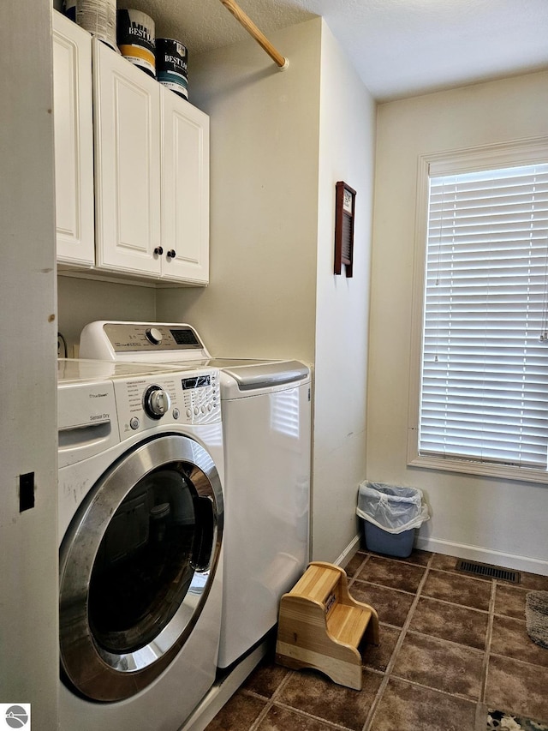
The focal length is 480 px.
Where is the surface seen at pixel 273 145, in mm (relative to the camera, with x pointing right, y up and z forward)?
(-2, 967, 2092)

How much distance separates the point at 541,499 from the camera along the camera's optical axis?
96.7 inches

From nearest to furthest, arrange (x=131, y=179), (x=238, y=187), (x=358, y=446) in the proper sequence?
1. (x=131, y=179)
2. (x=238, y=187)
3. (x=358, y=446)

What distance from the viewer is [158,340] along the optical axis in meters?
2.03

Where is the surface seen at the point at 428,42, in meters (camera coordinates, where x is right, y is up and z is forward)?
(0.69, 1.43, 2.12)

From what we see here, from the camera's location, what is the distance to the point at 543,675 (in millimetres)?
1723

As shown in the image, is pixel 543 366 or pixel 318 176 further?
pixel 543 366

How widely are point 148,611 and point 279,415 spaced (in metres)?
0.77

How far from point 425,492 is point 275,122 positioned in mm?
2081

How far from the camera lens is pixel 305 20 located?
198 centimetres

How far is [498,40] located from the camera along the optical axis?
6.86 feet

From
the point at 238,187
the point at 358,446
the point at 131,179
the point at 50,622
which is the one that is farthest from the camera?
the point at 358,446

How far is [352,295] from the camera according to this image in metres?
2.49

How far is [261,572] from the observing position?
1691 mm

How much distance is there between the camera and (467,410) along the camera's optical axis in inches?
102

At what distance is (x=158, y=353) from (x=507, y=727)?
5.80 feet

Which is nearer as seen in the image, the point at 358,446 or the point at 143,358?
the point at 143,358

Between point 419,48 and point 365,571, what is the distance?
253 cm

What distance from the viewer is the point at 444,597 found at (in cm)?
223

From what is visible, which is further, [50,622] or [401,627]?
[401,627]

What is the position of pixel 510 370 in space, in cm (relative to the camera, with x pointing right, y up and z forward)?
(124, -3, 248)

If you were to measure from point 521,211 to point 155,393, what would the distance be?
217cm

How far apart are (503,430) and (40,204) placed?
246cm
